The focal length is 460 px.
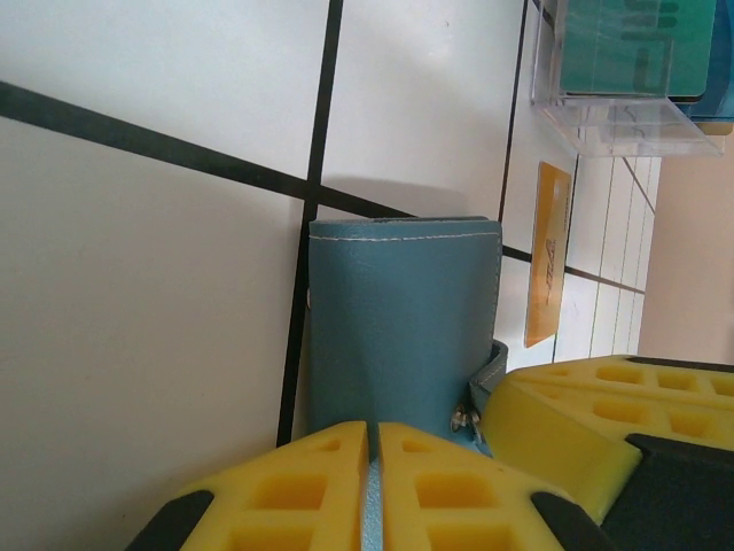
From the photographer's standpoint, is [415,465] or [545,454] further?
[545,454]

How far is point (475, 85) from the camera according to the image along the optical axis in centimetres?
14.5

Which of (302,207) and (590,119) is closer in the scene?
(302,207)

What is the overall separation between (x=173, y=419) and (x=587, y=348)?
1.036 feet

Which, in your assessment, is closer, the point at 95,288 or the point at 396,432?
the point at 95,288

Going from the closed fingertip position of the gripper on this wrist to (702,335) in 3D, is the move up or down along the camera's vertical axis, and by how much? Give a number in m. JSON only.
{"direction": "down", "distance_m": 0.039}

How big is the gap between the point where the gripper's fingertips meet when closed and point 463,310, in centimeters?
4.2

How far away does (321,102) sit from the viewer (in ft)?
0.302

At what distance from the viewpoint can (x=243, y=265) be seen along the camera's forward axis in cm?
8.1

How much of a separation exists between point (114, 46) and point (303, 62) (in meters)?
0.036

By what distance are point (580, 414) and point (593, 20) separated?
0.163 m

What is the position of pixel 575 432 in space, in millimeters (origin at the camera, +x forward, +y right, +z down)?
(90, 42, 31)

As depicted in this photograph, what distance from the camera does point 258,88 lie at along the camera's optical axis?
8.0 cm

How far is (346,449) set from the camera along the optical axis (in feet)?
0.257

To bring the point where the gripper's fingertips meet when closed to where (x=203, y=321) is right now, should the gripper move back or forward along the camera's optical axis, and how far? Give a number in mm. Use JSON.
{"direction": "back", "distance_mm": 18}

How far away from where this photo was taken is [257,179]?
0.268 feet

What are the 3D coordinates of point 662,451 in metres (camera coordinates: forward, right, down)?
(0.078, 0.052, 0.030)

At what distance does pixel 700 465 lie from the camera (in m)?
0.075

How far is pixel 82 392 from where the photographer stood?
0.203 ft

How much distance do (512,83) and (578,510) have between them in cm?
15.2

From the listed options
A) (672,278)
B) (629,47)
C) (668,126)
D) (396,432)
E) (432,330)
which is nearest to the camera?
(396,432)

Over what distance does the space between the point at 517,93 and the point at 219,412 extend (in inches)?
6.19

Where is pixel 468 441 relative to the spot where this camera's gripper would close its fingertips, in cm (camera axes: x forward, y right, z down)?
(3.0, 2.7, 1.0)

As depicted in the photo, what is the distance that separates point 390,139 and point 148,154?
0.203 feet

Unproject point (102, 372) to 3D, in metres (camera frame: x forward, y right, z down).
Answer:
(0.064, -0.037, 0.013)

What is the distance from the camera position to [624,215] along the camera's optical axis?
15.30 inches

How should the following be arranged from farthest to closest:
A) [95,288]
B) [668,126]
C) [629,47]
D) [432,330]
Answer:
[668,126], [629,47], [432,330], [95,288]
